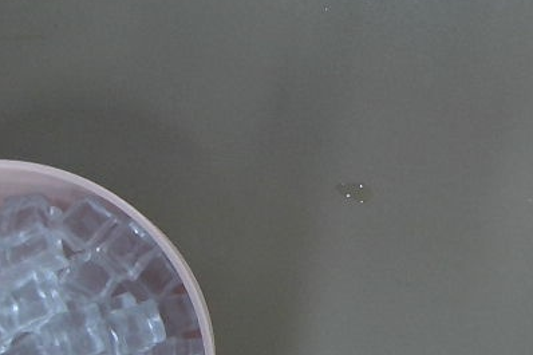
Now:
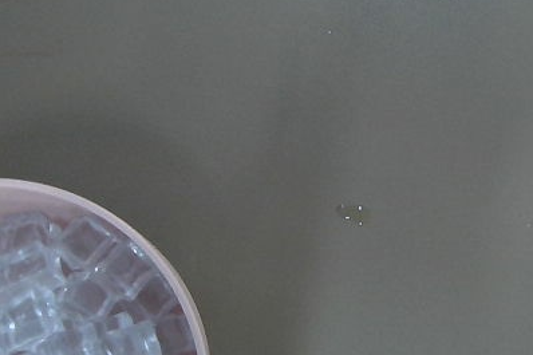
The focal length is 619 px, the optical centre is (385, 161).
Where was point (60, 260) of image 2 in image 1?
[62, 242]
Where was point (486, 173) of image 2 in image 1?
[487, 148]
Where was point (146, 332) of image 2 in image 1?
[150, 312]
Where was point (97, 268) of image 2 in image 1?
[98, 249]
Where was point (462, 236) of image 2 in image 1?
[463, 212]
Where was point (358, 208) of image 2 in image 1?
[359, 186]
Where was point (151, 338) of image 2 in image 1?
[155, 317]
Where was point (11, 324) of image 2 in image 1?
[14, 306]
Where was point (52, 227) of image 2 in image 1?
[53, 209]
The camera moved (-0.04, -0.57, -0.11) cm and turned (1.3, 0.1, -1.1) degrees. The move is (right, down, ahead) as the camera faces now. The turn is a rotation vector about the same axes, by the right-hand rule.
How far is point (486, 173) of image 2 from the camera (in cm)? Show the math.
Same point in image 1: (487, 148)
Lens distortion: small
Corrected for the turn = (487, 148) rotated by (-1.3, -0.1, 1.1) degrees = (486, 164)
Parallax in y = 164 - 173 = -9 px, too small to triangulate
Estimated depth ~ 38.9 cm
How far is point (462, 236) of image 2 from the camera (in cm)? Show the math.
Same point in image 1: (463, 212)
Lens distortion: small
Corrected for the turn = (463, 212) rotated by (-1.3, -0.1, 1.1) degrees = (461, 228)
Parallax in y = 228 - 236 = -8 px, too small to triangulate
Estimated depth ~ 38.4 cm
